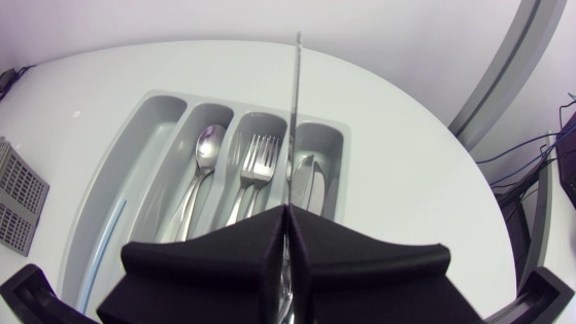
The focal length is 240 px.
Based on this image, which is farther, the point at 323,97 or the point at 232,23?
the point at 232,23

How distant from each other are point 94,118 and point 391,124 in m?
0.538

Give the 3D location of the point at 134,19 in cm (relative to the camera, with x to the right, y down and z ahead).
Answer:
(-40.5, -36.7, 42.8)

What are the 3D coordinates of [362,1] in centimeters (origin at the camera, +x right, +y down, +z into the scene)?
(15.7, -33.7, 39.1)

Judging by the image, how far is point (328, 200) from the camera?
0.813 ft

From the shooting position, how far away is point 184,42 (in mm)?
469

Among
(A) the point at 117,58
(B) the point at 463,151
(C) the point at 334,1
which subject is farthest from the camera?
(A) the point at 117,58

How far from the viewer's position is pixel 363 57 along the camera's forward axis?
1.670 ft

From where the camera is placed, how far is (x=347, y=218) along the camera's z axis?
0.872 feet

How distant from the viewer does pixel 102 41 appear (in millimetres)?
468

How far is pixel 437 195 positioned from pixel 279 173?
9.06 inches

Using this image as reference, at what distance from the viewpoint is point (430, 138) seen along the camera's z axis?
0.347m

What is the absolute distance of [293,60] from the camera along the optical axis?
0.437 metres

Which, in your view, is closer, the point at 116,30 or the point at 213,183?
the point at 213,183

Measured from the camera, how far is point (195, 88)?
1.228 ft

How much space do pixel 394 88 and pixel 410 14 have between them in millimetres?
192

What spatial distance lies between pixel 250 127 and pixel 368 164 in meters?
0.165

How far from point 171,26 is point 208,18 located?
4.20 inches

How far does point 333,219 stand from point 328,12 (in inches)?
17.17

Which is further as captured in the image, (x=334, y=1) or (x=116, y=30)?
(x=116, y=30)

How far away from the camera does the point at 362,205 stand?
276mm

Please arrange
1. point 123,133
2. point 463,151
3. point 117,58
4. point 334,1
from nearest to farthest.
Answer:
point 123,133 < point 463,151 < point 334,1 < point 117,58

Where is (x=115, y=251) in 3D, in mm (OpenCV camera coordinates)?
(-208, 113, 213)
